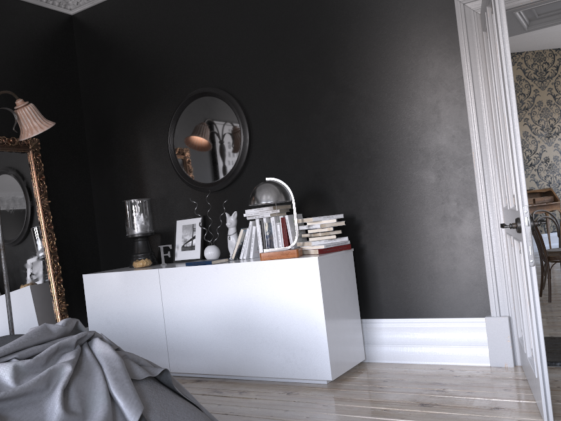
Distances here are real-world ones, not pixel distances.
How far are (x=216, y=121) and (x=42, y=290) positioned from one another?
219 cm

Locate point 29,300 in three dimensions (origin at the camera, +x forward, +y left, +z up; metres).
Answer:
(5.07, 2.21, -0.79)

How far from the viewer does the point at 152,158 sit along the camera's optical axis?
549cm

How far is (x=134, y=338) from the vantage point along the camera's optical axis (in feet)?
15.7

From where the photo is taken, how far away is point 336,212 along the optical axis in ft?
14.7

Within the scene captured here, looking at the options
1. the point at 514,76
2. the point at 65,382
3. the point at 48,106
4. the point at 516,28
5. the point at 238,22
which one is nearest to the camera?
the point at 65,382

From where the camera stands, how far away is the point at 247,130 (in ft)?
15.9

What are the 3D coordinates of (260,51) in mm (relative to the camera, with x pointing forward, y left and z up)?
(4785, 168, 1328)

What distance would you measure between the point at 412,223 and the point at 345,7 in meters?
1.72

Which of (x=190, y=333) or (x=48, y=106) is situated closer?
(x=190, y=333)

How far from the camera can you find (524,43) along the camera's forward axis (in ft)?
34.4

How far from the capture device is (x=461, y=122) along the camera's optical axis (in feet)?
12.9

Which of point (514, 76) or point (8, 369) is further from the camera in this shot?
point (514, 76)

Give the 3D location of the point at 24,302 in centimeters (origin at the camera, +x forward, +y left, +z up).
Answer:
(503, 223, -80)

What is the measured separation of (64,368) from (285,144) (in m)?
2.75

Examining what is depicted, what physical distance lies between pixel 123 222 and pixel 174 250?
0.79 meters

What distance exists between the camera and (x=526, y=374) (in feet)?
11.3

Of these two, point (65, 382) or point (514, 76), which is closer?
point (65, 382)

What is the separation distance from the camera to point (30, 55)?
554 centimetres

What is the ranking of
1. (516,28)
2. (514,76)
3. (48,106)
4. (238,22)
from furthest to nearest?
(514,76) → (48,106) → (238,22) → (516,28)

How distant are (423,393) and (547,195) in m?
8.43

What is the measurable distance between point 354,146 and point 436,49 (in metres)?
0.90

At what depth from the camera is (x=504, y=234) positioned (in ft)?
12.5
